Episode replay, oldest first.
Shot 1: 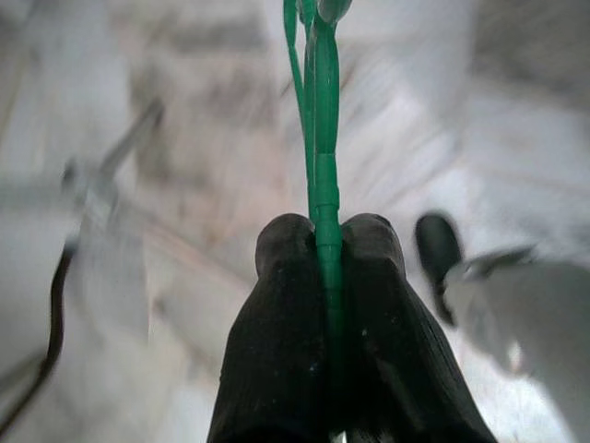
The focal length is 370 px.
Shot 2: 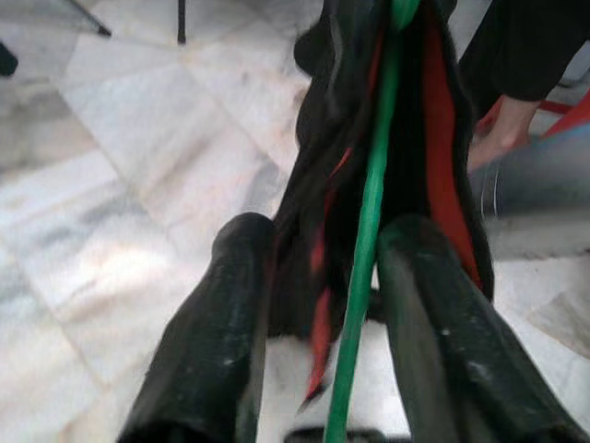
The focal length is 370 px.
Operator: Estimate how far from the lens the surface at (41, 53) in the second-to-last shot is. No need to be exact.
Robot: It's about 33 inches away.
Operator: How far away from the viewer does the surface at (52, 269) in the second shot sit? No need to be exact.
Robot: Somewhere near 31 inches.
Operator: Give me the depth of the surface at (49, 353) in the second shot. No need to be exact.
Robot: The depth is 28 inches.
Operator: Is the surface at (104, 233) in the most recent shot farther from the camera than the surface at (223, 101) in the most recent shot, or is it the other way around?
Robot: The surface at (223, 101) in the most recent shot, by depth.
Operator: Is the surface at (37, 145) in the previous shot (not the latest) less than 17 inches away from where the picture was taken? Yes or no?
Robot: No
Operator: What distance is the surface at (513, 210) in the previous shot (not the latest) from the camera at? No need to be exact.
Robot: Maybe 23 inches.
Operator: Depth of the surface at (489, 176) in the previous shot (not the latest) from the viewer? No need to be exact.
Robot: The depth is 23 inches.
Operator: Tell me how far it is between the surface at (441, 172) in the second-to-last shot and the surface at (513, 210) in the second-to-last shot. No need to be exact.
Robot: approx 5 inches
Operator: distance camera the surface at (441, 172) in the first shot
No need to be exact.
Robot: It's roughly 24 inches from the lens.
